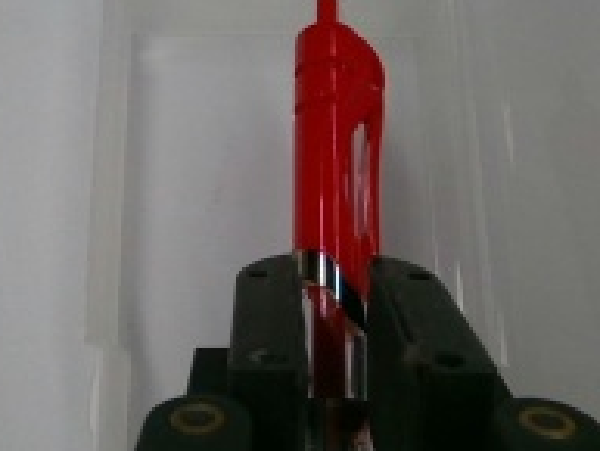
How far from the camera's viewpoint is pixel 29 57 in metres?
0.152

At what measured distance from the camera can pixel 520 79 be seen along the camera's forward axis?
0.531ft

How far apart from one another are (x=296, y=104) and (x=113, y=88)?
62mm

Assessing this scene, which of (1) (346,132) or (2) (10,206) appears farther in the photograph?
(2) (10,206)

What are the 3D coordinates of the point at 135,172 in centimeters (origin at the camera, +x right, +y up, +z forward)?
(-3.6, 1.1, 14.7)

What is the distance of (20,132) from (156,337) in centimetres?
5.5

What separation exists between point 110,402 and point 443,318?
0.257ft

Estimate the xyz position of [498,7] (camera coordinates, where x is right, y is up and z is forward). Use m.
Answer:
(0.047, 0.052, 0.167)

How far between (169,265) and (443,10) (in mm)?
89

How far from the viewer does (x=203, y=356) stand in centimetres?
8.6

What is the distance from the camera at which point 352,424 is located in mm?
90

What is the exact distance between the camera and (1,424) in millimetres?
129

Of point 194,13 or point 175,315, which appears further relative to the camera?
point 194,13

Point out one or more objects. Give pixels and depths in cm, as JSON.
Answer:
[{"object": "red pen", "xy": [337, 153], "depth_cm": 10.0}]

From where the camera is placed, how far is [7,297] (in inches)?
5.38

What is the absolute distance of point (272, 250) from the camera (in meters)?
0.145

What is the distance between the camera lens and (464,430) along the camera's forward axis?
0.233 ft

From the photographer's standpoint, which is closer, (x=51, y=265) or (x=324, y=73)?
(x=324, y=73)
